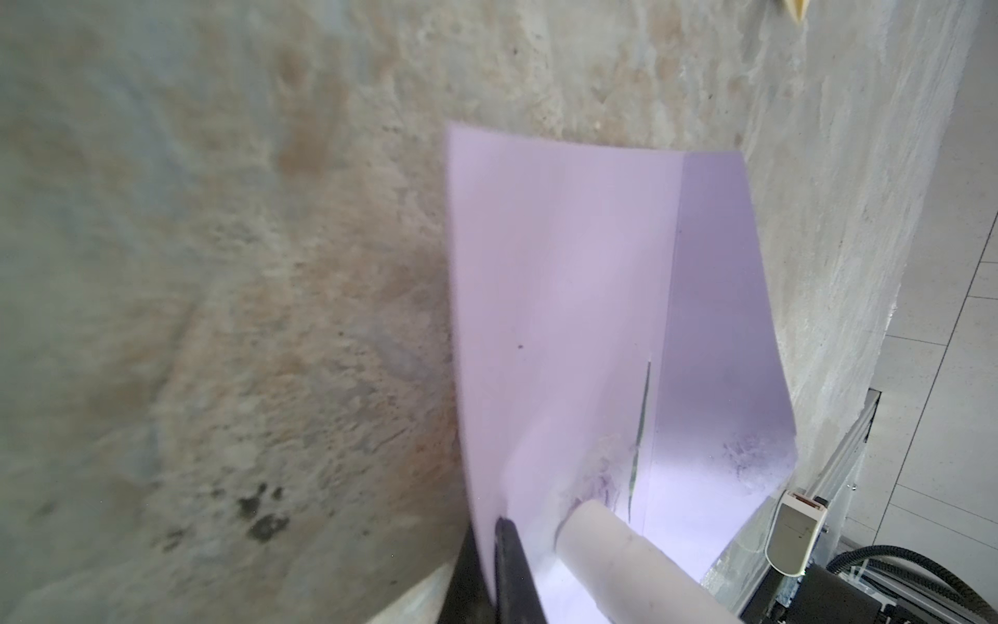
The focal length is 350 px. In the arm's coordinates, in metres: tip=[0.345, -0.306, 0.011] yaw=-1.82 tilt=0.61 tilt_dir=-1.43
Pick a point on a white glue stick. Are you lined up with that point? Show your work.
White glue stick: pixel (639, 588)
Spot straight below the gripper: (472, 526)
Offset right in the image ~ 0.037 m
Offset up in the image ~ -0.016 m
Image right, in the arm's axes = (cos(yaw), sin(yaw)) = (cos(-1.82), sin(-1.82)) = (-0.247, -0.969)
Image up, in the arm's axes = (-sin(yaw), cos(yaw)) = (0.969, -0.247)
Move = offset right * image right + offset up * image up = 0.037 * (-0.247, -0.969) + (-0.016) * (0.969, -0.247) = (-0.025, -0.032) m
Target = tip + move = (0.345, -0.306) + (-0.025, -0.032) = (0.320, -0.338) m
Distance to move = sqrt((-0.025)**2 + (-0.032)**2) = 0.041 m
Lined up (within 0.02 m)? 0.041 >= 0.02, so no
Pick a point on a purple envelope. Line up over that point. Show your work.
Purple envelope: pixel (625, 399)
Spot straight below the gripper: (472, 526)
Offset right in the image ~ 0.059 m
Offset up in the image ~ 0.022 m
Image right, in the arm's axes = (cos(yaw), sin(yaw)) = (cos(-1.82), sin(-1.82)) = (-0.247, -0.969)
Image up, in the arm's axes = (-sin(yaw), cos(yaw)) = (0.969, -0.247)
Move = offset right * image right + offset up * image up = 0.059 * (-0.247, -0.969) + 0.022 * (0.969, -0.247) = (0.007, -0.063) m
Target = tip + move = (0.345, -0.306) + (0.007, -0.063) = (0.352, -0.369) m
Distance to move = sqrt(0.007**2 + (-0.063)**2) = 0.063 m
Lined up to begin with (within 0.02 m)? 0.063 >= 0.02, so no
